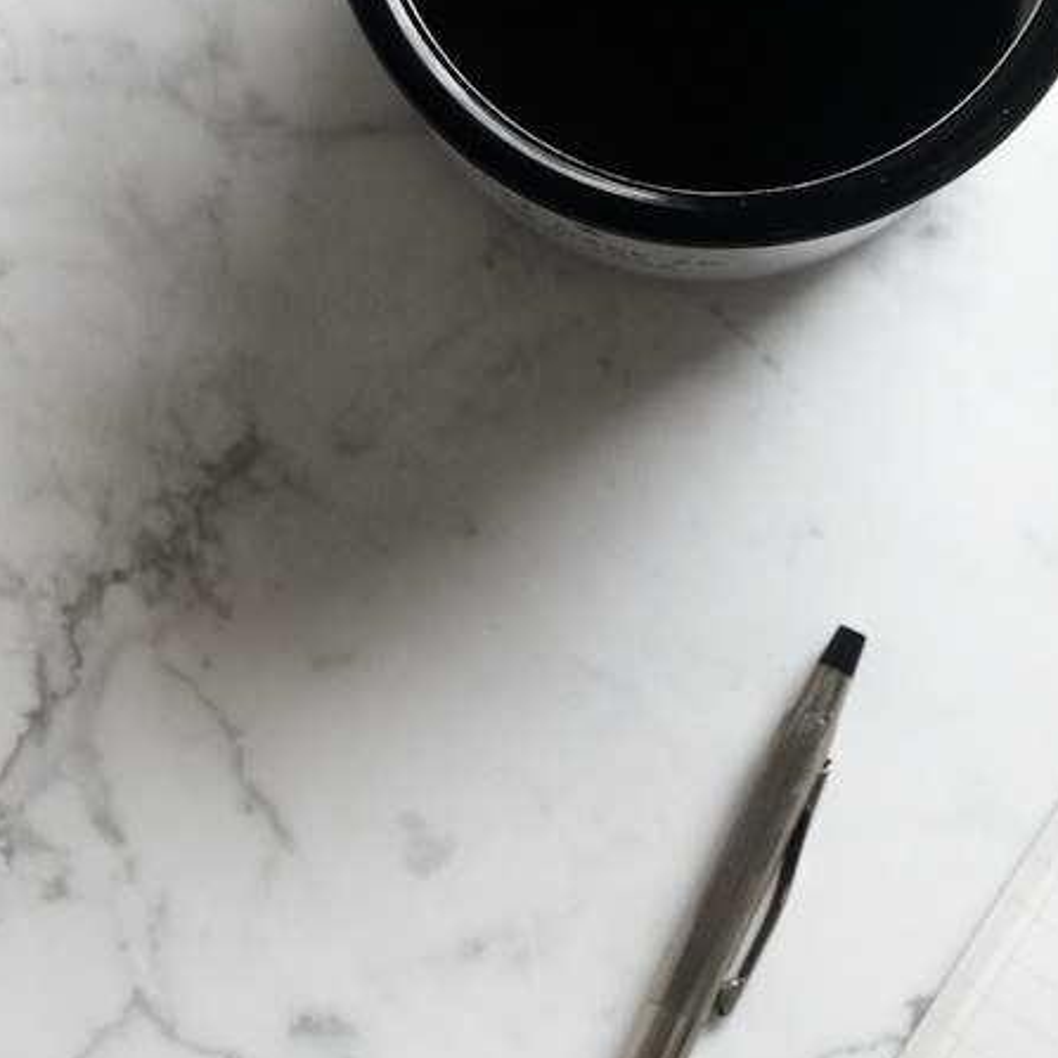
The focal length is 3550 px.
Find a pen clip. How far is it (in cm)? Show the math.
Location: (770, 902)
Edge pixels: (718, 1023), (827, 770)
Size in the image = √((827 − 718)² + (1023 − 770)²) = 275 px
True size ≈ 3.5 cm
Distance = focal length × true size / size in the image = 3550 × 3.5 / 275 = 45.2 cm
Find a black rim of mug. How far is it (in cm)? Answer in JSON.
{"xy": [732, 204], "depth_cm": 36.9}
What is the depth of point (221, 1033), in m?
0.45
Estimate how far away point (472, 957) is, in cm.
45.3
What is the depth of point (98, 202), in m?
0.45
